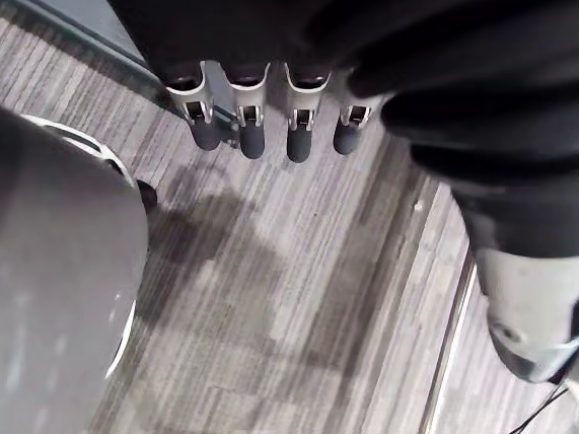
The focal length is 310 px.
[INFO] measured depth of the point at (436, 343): 832 mm.
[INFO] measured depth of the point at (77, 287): 118 mm.
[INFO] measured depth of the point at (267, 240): 650 mm.
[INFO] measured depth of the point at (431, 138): 72 mm.
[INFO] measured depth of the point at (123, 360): 541 mm.
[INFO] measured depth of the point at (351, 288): 728 mm.
